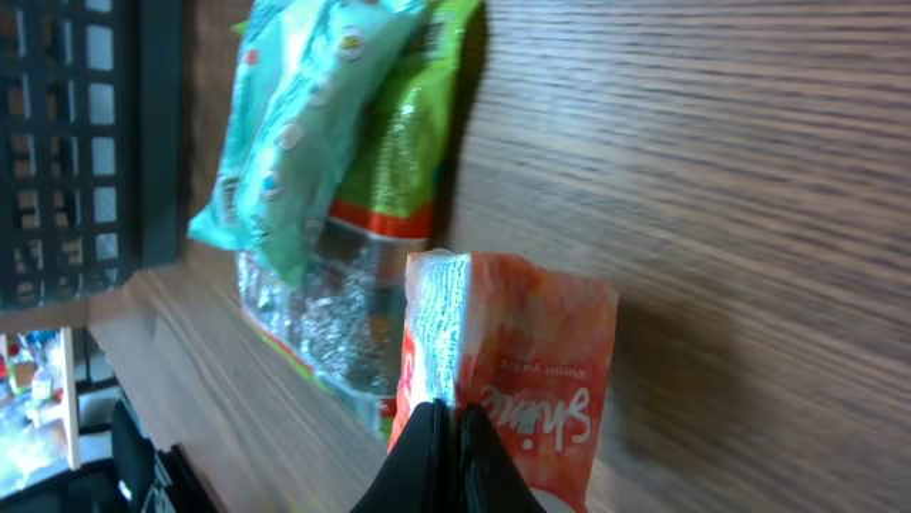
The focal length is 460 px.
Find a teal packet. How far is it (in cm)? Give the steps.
Position in the image: (320, 44)
Edge pixels: (234, 86), (358, 142)
Size in pixels = √((358 - 234)² + (142 - 86)²) = 136 px
Actual size ≈ 5.0 cm
Depth = focal length · actual size / size in pixels = 460 · 5.0 / 136 = 16.9 cm
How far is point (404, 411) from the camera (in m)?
0.11
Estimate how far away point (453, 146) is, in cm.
17.5
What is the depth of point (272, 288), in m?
0.22
